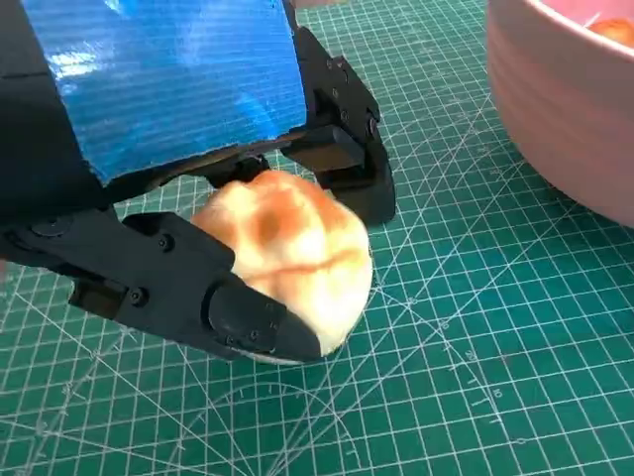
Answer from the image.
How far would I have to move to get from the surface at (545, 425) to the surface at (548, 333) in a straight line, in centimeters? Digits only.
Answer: 3.6
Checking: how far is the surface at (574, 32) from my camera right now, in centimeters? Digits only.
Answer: 11.1
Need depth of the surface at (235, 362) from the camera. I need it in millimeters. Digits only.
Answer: 156
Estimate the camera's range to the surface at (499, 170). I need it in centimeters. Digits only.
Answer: 20.4
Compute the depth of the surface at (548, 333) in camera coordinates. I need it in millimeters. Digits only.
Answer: 152
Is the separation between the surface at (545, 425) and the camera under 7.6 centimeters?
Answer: no
